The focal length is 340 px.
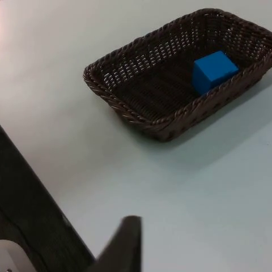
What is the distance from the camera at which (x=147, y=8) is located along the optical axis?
785 millimetres

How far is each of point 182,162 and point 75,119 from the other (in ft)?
0.62

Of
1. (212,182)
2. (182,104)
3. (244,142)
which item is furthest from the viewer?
(182,104)

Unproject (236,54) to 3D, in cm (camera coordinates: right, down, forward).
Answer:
(17.9, -14.4, 61.4)

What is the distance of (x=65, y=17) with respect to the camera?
2.571 ft

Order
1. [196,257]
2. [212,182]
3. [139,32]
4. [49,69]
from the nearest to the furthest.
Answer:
[196,257] → [212,182] → [49,69] → [139,32]

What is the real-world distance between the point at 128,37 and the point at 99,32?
6.7cm

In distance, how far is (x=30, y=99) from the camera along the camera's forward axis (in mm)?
602

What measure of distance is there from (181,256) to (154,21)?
20.57 inches

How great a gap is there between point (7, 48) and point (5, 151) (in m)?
0.99

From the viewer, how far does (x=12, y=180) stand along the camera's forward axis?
4.888 ft

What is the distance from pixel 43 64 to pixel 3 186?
95.2cm

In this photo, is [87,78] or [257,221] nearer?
[257,221]

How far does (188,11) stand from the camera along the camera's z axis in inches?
30.06

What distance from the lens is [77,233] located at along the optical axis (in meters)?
0.42

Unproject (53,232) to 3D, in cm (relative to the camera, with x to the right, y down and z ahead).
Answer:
(-31.0, 36.3, 130.4)

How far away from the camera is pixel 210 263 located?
38.4cm

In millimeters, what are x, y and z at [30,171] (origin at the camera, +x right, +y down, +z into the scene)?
(-149, 51, 499)

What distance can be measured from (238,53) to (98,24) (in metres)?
0.31

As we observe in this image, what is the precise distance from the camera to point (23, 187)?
1457 mm

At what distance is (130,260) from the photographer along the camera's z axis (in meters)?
0.09

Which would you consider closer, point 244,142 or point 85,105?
point 244,142
